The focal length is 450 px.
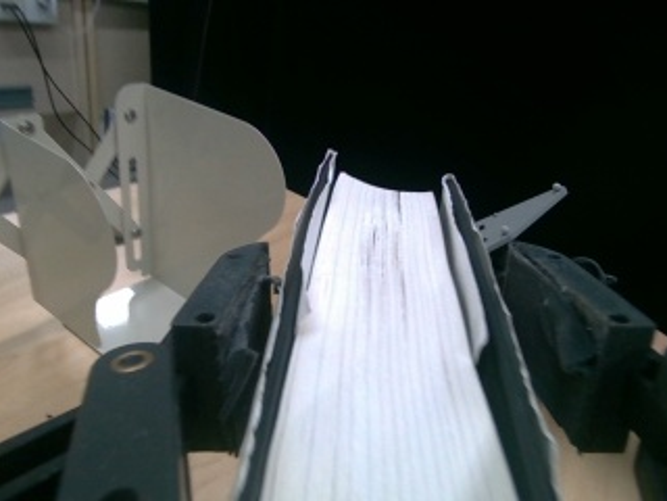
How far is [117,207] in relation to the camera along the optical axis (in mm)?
356

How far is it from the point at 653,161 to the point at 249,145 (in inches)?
28.26

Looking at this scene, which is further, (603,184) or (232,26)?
(232,26)

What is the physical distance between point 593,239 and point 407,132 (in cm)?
48.8

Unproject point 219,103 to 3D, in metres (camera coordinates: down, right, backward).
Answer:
(-0.496, -0.383, -1.530)

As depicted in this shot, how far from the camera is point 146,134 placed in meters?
0.346

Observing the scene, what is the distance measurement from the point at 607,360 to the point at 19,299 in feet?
1.348

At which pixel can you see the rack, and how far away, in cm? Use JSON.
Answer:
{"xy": [169, 199], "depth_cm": 35.9}

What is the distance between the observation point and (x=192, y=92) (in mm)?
1445

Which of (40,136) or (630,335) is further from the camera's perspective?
(40,136)

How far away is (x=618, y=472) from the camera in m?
0.327

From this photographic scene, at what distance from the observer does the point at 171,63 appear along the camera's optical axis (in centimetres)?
139.6

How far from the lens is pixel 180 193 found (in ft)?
1.147

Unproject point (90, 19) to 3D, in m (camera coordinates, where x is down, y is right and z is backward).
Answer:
(-0.720, -0.758, -1.414)

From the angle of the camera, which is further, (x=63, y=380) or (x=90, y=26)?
(x=90, y=26)

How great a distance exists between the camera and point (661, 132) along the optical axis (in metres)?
0.704

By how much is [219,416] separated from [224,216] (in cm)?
27.3

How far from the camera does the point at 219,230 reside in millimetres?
341
